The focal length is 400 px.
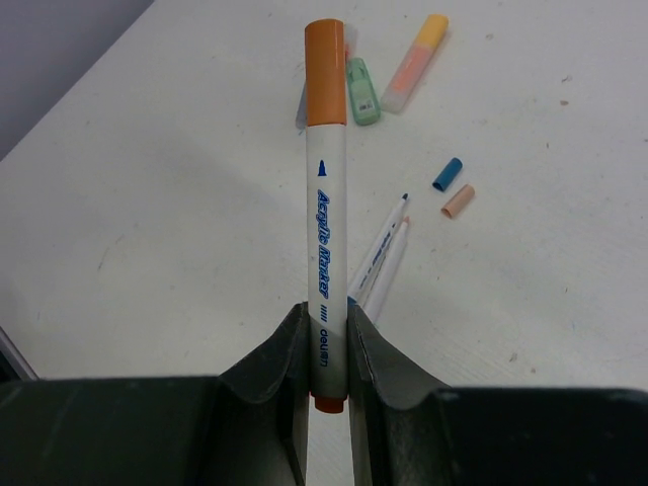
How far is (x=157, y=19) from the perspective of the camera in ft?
1.820

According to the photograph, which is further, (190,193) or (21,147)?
(21,147)

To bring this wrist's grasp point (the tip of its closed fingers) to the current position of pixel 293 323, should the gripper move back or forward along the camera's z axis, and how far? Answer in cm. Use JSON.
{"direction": "back", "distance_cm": 2.7}

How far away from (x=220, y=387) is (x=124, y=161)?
498 millimetres

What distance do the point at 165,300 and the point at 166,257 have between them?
0.045 metres

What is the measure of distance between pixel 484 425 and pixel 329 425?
295 mm

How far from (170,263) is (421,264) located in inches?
9.53

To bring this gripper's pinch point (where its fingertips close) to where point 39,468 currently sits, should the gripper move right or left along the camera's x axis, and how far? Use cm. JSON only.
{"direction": "left", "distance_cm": 2.0}

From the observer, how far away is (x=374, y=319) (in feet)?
1.051

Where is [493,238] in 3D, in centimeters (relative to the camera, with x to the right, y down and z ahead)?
(13.2, -0.9, 32.3)

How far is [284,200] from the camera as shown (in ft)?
1.271

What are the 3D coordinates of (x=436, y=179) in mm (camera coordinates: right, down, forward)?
(91, -61, 346)

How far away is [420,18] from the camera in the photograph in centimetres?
43.3

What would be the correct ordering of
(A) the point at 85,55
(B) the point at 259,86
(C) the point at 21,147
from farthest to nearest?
(A) the point at 85,55
(C) the point at 21,147
(B) the point at 259,86

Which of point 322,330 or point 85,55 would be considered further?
point 85,55

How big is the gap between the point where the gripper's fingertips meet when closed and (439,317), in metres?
0.186

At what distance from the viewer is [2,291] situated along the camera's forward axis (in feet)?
1.430

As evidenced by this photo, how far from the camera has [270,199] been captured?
1.285 ft

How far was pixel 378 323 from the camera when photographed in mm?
321

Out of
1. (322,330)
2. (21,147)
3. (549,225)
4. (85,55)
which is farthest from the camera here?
(85,55)

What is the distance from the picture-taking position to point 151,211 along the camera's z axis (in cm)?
42.5

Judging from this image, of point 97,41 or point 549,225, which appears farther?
point 97,41

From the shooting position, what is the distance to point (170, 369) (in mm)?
351

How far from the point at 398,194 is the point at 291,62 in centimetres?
22.0

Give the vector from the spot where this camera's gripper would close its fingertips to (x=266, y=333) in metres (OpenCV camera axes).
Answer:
(-0.054, 0.054, 0.192)

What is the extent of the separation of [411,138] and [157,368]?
1.033 feet

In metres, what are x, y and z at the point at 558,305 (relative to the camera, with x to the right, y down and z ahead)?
(0.168, 0.041, 0.293)
